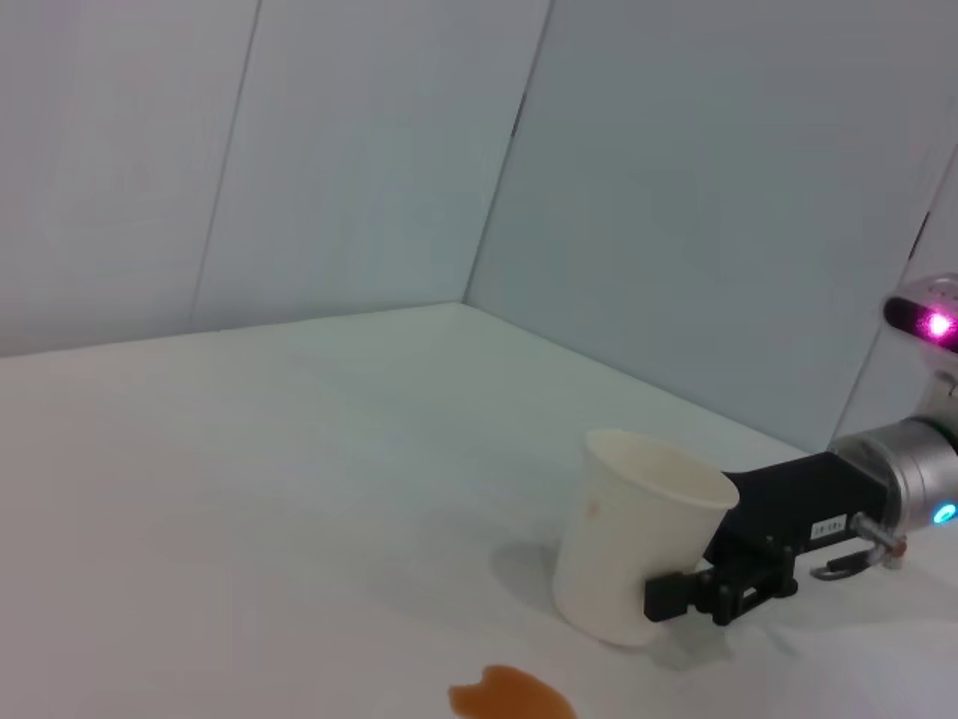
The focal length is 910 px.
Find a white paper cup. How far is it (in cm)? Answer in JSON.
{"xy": [650, 510], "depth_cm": 38.6}
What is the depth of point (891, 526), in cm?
45.1
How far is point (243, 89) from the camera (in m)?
0.60
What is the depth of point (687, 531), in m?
0.39
